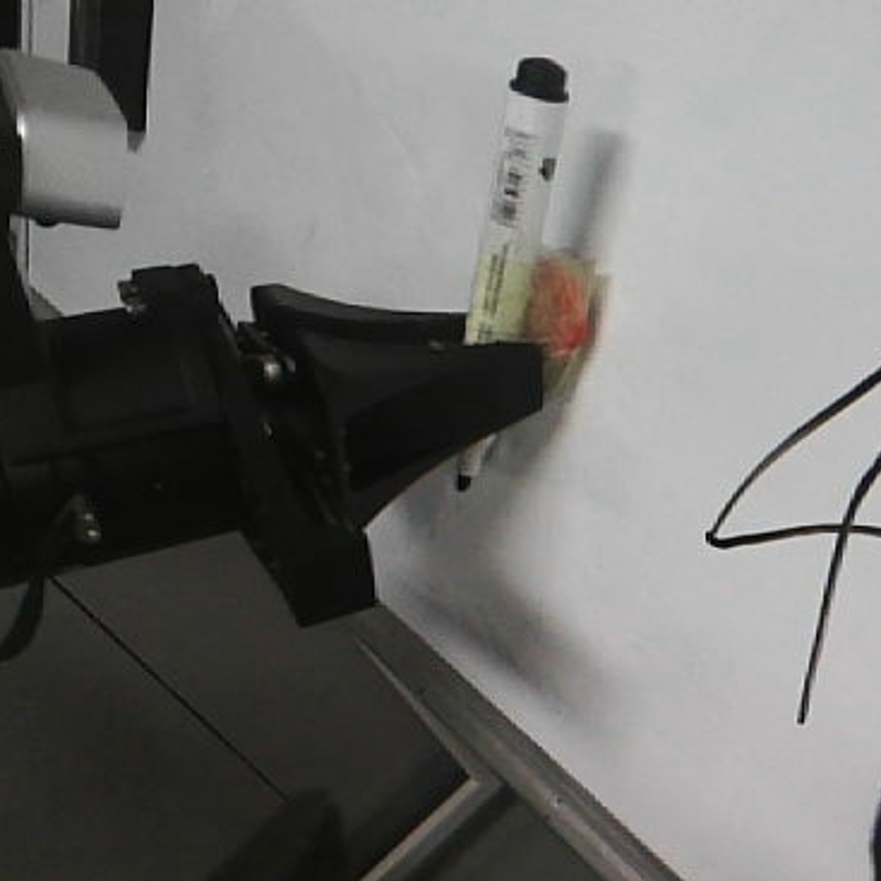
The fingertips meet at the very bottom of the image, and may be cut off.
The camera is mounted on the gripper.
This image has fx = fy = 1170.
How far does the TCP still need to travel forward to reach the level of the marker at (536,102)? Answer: 22.5 cm
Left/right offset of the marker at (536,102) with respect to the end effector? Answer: 1.7 cm to the left
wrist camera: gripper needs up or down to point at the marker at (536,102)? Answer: up
